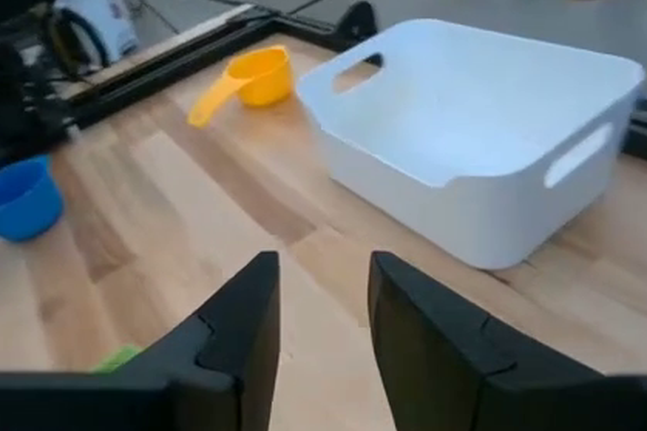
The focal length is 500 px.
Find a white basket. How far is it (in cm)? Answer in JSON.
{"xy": [473, 139], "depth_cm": 41.2}
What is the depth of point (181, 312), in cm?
34.5
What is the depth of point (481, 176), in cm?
25.3
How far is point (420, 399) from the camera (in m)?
0.075
